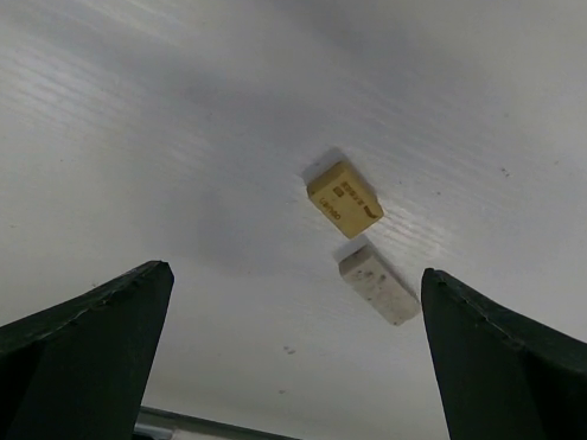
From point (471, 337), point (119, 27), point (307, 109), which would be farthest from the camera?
point (307, 109)

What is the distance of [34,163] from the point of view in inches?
8.12

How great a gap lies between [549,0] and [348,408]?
27.1cm

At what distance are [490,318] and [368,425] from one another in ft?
0.90

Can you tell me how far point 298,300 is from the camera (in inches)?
10.39

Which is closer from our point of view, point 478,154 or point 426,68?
point 426,68

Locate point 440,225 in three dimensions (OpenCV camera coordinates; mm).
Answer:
(78, 3, 243)

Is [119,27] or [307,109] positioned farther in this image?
[307,109]

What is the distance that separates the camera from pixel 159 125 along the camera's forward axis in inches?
7.92

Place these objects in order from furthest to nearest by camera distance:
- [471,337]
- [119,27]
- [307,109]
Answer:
1. [307,109]
2. [119,27]
3. [471,337]

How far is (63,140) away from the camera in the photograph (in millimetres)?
202

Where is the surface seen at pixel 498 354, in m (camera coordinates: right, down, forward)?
(0.039, 0.025, 0.086)

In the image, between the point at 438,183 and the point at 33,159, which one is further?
the point at 438,183

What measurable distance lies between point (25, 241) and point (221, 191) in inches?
3.85

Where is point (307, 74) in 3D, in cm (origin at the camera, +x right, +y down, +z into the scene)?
(0.6, -6.1, 19.4)

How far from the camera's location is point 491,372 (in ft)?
0.30

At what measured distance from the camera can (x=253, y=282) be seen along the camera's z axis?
0.833ft

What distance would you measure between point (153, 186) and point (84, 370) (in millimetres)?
130

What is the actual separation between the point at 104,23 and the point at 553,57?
186 mm

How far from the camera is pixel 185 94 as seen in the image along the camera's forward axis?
0.640 ft

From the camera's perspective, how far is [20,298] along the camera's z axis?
246mm

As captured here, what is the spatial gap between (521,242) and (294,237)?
5.01 inches

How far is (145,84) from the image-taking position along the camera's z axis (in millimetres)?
192
